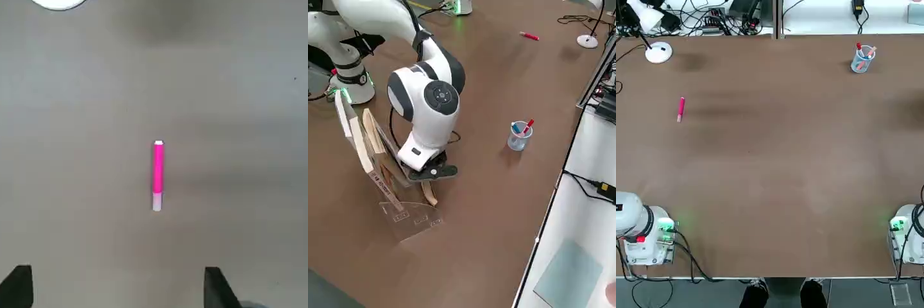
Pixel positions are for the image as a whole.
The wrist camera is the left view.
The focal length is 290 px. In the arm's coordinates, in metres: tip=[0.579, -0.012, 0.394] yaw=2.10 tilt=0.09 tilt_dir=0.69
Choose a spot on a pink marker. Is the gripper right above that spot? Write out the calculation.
Pink marker: pixel (158, 175)
Going straight down, the gripper lands at: (131, 158)
Gap right in the picture ~ 0.048 m
Gap up in the picture ~ -0.031 m
Picture right, in the arm's axes = (cos(yaw), sin(yaw)) = (cos(2.10), sin(2.10)) = (-0.505, 0.863)
Picture up, in the arm's axes = (-sin(yaw), cos(yaw)) = (-0.863, -0.505)
Move = gap right * picture right + gap up * picture up = 0.048 * (-0.505, 0.863) + (-0.031) * (-0.863, -0.505) = (0.003, 0.057) m
Target = tip + move = (0.579, -0.012) + (0.003, 0.057) = (0.582, 0.045) m
Distance to move = sqrt(0.003**2 + 0.057**2) = 0.057 m
Lined up (within 0.02 m)? 0.057 >= 0.02, so no
